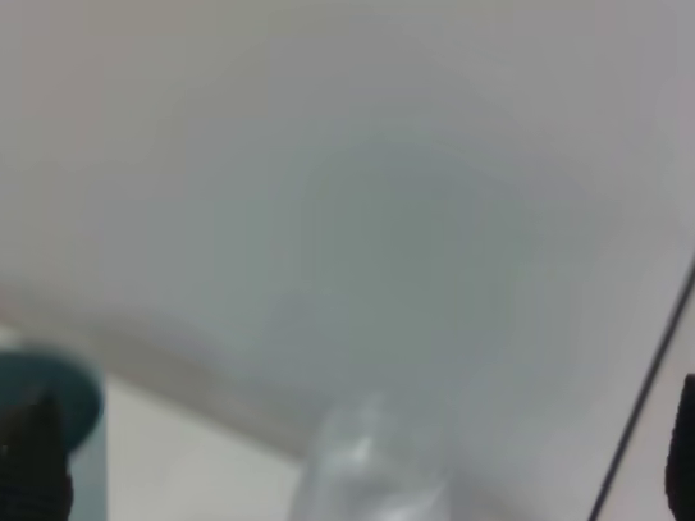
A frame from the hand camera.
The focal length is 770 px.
**Is the camera closer to the spot at [474, 152] than to the spot at [97, 140]? Format: JSON**
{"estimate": true}

**What's the z-distance of the spot at [256, 144] from the camera? In centimetres, please. Format: JSON**
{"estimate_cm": 36.4}

**Tell which is farther away: the spot at [690, 330] or the spot at [373, 248]. Format: JSON**
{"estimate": "spot at [373, 248]"}

**Can you estimate how far the spot at [690, 330] is from the spot at [373, 248]? In centimetres, please. Format: JSON**
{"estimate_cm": 13.9}

**Give the depth of the spot at [447, 177] relative to the camera. In centimetres, please. Format: JSON**
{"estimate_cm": 33.1}

